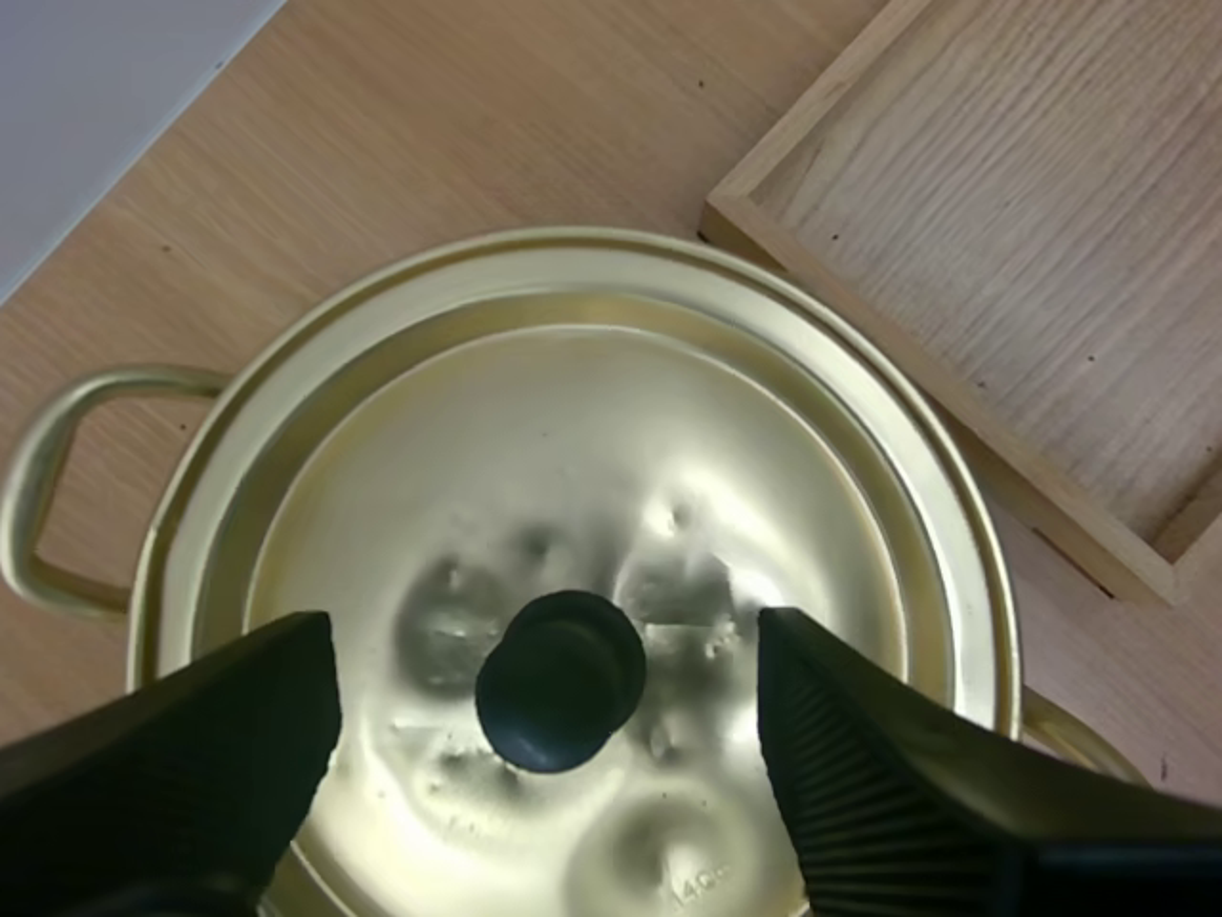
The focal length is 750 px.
<question>Tell me the distance from the viewpoint to the black knob at (558, 681).
A. 11 cm
B. 6 cm</question>
<answer>A</answer>
<question>Is the width of the black knob at (558, 681) above 1 cm?
A. No
B. Yes</question>
<answer>B</answer>
<question>Range to the loop handle at (48, 488)?
A. 20 cm
B. 14 cm</question>
<answer>B</answer>
